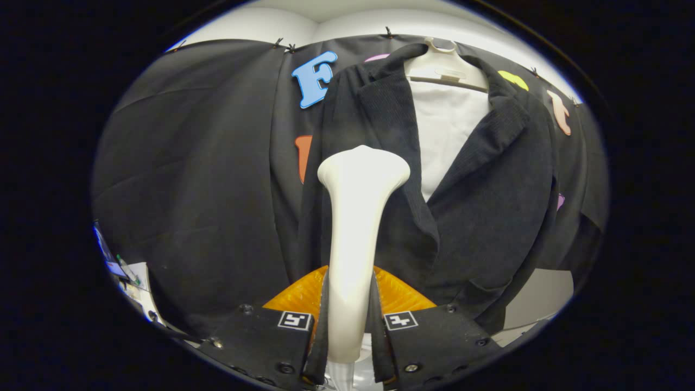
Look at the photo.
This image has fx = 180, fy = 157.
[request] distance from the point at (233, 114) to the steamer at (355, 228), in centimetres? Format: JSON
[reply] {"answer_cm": 75.7}
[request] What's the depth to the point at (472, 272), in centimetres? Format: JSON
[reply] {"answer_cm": 18.2}
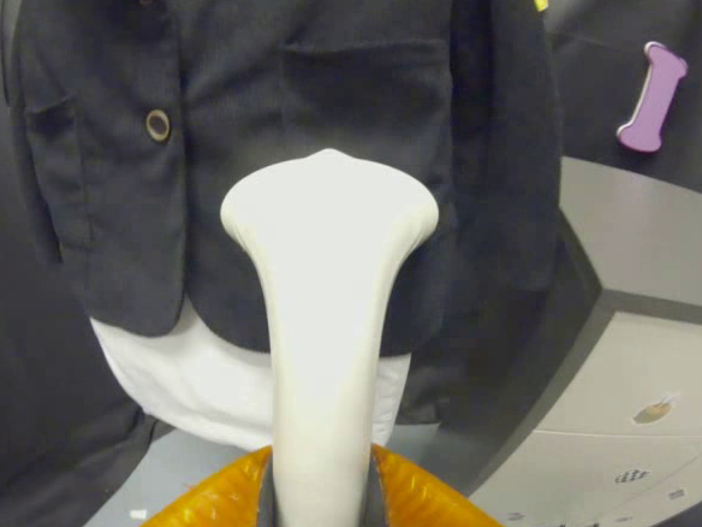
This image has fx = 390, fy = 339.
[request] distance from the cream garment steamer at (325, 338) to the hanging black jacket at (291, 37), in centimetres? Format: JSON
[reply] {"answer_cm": 18.8}
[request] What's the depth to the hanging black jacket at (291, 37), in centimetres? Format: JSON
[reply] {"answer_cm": 18.3}
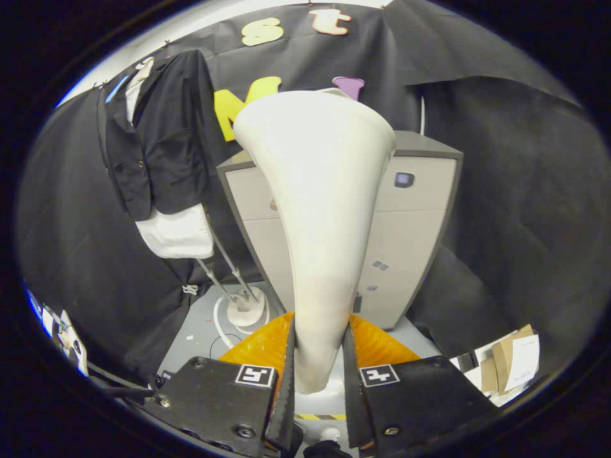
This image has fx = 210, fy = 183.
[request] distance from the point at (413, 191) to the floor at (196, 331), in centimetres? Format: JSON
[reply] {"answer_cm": 160.9}
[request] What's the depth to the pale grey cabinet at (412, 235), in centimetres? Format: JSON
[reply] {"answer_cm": 45.1}
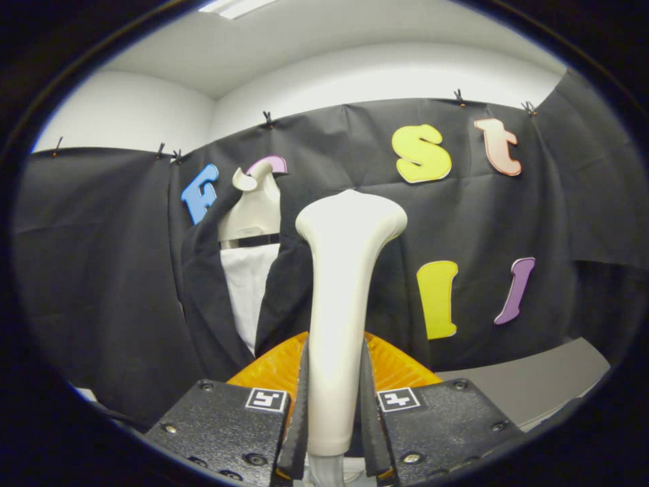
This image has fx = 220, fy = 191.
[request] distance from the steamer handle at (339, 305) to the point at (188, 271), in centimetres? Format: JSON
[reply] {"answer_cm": 28.3}
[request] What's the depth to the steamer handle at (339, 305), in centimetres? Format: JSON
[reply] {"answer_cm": 12.1}
